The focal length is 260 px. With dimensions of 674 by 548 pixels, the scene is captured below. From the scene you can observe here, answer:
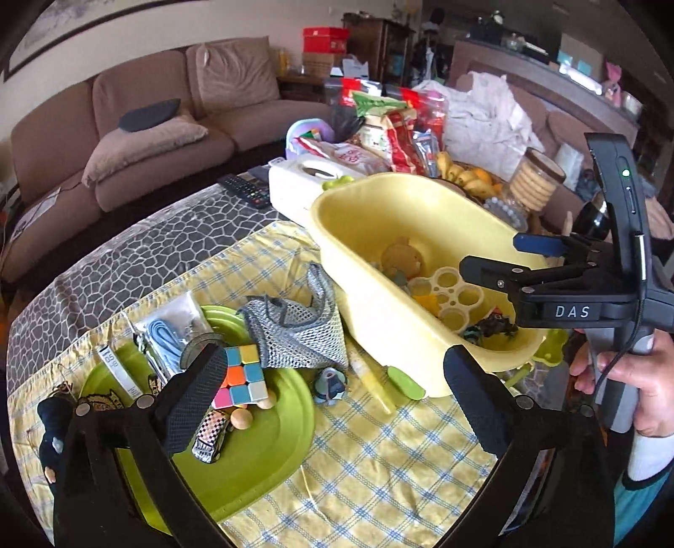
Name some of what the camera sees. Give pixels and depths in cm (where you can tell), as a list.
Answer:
- yellow pen [373, 382]: 27.6 cm
- green tray [261, 447]: 22.3 cm
- white tissue box [303, 181]: 41.2 cm
- colour cube [242, 375]: 22.1 cm
- remote [247, 190]: 53.4 cm
- mesh pouch [299, 333]

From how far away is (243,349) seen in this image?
0.765 feet

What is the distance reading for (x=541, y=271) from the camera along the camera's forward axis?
11.5 centimetres

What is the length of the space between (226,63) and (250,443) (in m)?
1.716

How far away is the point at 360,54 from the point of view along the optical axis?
1689 millimetres

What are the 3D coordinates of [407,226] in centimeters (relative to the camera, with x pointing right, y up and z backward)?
(10.9, 6.7, -37.6)

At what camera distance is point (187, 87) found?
1.066 metres

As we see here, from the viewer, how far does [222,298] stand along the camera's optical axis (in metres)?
0.354

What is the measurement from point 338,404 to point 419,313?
159mm

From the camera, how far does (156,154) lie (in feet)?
2.396

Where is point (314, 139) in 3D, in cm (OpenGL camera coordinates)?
(-4.8, 31.8, -57.0)

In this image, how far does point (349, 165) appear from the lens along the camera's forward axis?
52.7 cm

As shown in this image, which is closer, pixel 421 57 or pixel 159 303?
pixel 159 303

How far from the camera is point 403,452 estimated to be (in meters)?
0.227

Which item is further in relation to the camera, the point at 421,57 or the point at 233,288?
the point at 421,57

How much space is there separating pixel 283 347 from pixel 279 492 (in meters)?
0.158

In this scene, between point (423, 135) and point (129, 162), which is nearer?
point (423, 135)

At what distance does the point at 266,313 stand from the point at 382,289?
120 mm
